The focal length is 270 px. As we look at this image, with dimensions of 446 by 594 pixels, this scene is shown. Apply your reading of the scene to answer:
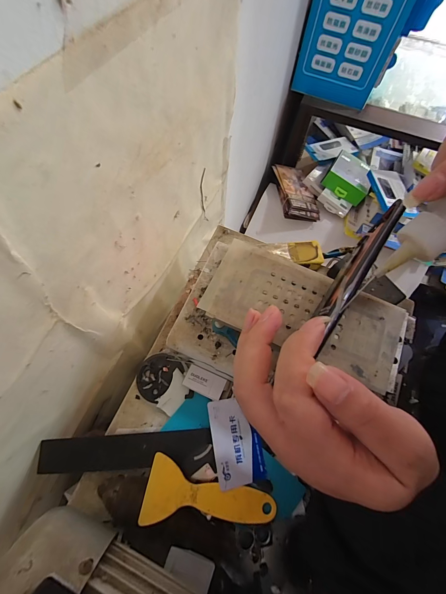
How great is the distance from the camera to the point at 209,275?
30.8 centimetres

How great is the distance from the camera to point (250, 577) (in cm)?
26.2

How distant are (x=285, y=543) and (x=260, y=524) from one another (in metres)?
0.030

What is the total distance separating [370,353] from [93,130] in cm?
28.8

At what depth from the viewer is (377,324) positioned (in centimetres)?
24.0

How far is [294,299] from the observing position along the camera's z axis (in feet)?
0.804

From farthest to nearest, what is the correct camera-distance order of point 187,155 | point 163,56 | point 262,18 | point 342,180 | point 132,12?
point 342,180 > point 262,18 > point 187,155 > point 163,56 > point 132,12

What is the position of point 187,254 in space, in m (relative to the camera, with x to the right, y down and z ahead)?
(-0.068, -0.081, 0.524)

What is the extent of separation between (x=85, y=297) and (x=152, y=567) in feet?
0.797

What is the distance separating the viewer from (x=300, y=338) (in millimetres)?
143

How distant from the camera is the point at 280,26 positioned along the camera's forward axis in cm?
65.8

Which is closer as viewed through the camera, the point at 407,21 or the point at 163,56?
the point at 163,56

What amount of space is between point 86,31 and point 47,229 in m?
0.135

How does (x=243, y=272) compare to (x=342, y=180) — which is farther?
(x=342, y=180)

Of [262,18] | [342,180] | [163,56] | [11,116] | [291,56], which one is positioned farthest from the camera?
[342,180]

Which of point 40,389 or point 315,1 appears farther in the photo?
point 315,1

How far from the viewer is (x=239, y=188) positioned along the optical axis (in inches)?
43.84

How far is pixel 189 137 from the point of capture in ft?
1.178

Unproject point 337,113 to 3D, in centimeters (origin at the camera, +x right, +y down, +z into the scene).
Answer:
(33.6, -54.0, 80.5)

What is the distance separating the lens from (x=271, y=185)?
3.258ft

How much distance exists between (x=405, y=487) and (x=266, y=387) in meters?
0.079

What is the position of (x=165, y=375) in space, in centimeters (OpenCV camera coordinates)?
(-7.1, 9.7, 33.9)

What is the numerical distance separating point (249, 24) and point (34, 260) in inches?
30.81
